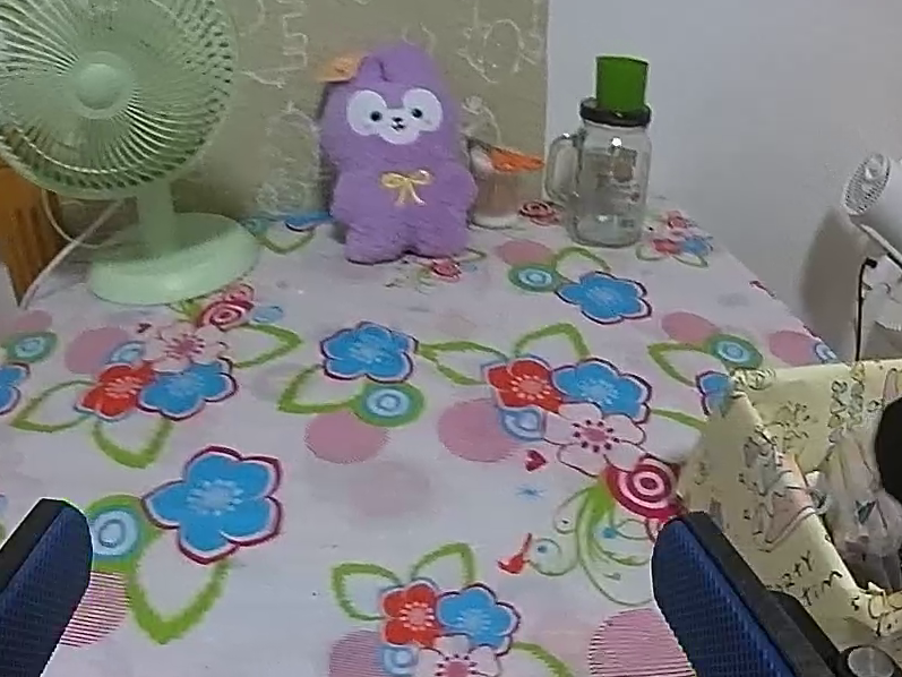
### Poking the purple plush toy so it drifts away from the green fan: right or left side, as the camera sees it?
left

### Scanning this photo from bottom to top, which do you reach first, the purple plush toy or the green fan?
the purple plush toy

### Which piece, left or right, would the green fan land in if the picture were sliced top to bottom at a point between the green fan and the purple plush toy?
left

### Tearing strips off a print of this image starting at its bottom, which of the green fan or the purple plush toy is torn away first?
the purple plush toy

